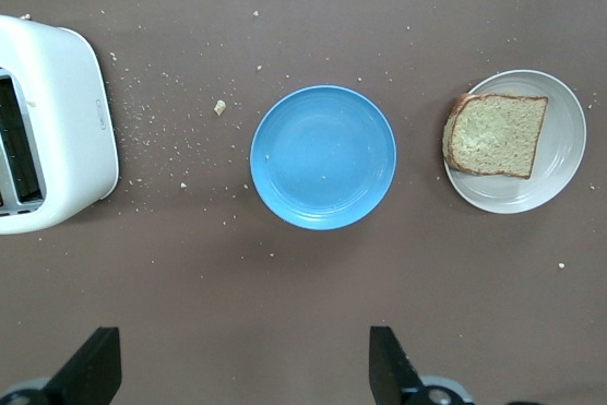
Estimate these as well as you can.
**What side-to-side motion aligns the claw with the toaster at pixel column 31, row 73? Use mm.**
left 227

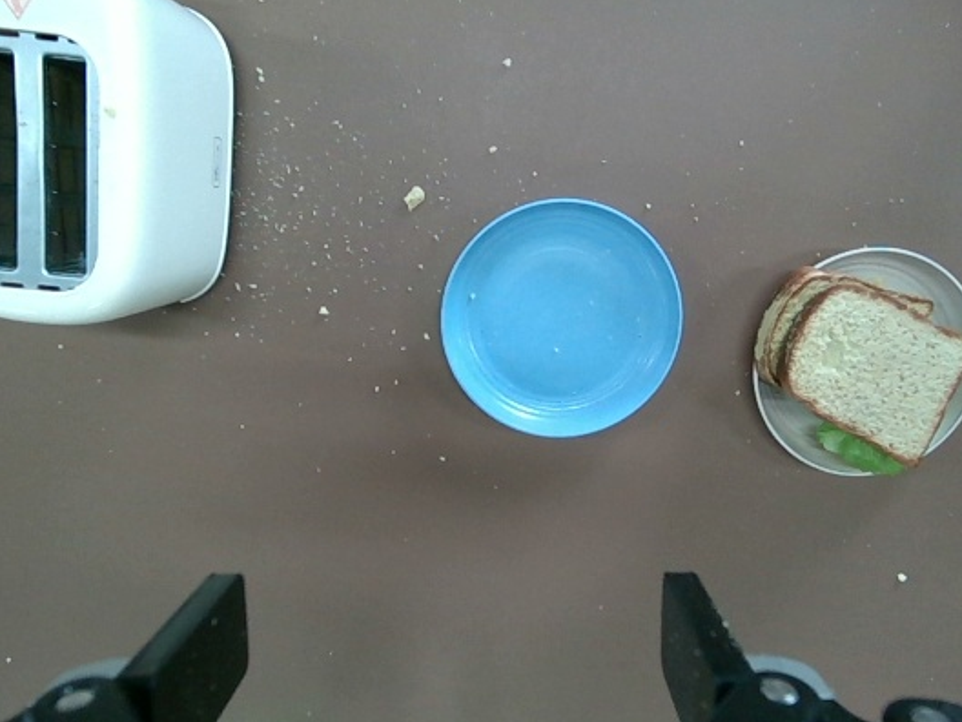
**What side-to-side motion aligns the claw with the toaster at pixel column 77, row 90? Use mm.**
left 246

